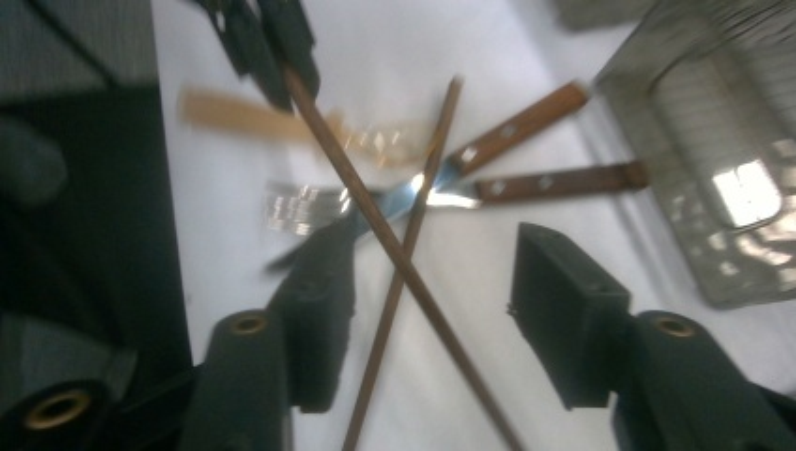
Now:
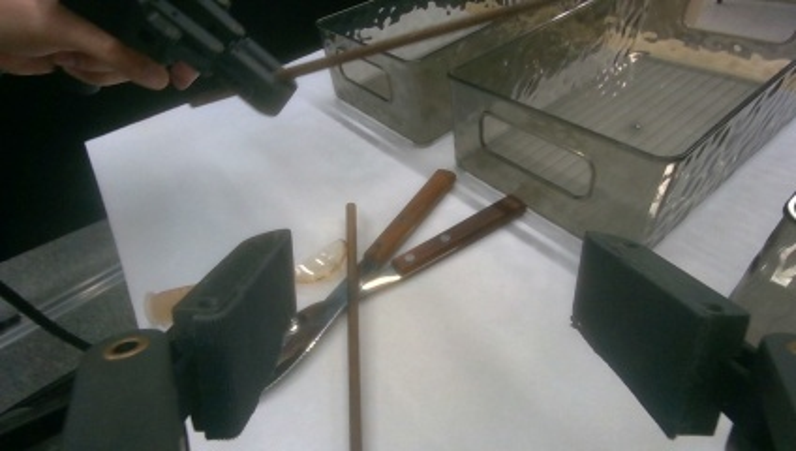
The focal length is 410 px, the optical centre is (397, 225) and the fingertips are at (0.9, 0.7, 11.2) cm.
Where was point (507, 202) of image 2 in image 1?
[631, 171]
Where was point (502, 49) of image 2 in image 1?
out of view
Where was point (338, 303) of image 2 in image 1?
[403, 202]
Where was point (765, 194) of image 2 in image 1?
out of view
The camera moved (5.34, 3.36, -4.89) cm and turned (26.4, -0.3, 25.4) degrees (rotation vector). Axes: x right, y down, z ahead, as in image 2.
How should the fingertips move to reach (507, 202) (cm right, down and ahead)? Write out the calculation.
In image 1: (631, 171)
Lens distortion: small
With the camera's turn undone = (631, 171) rotated by (-26.4, 0.3, -25.4) degrees = (627, 260)
Parallax in x = 627 − 507 = 120 px
Pixels from centre = 627 − 397 = 230 px
Depth = (focal length × move right − pixels from centre × move ahead) / parallax = (410 × 5.34 − 230 × (-4.89)) / 120 = (2189.4 − (-1124.7)) / 120 = 3314.1 / 120 = 27.6 cm
Right of the camera = (x − centre x) × depth / focal length = (507 − 397) × 27.6 / 410 = 7.4 cm
Down from the camera = (y − centre y) × depth / focal length = (202 − 225) × 27.6 / 410 = -1.5 cm
Offset = (right, down, depth) − fingertips = (7.4, -1.5, 27.6) − (0.9, 0.7, 11.2) = (6.5, -2.2, 16.4) cm
Between the fingers? no
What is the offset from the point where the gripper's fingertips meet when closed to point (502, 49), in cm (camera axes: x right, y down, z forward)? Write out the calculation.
In image 1: out of view, so can't triangulate
Depth ≈ 29.5 cm
Right of the camera = (x − centre x) × depth / focal length = (502 − 397) × 29.5 / 410 = 7.6 cm
Down from the camera = (y − centre y) × depth / focal length = (49 − 225) × 29.5 / 410 = -12.7 cm
Offset = (right, down, depth) − fingertips = (7.6, -12.7, 29.5) − (0.9, 0.7, 11.2) = (6.7, -13.4, 18.3) cm
Between the fingers? no
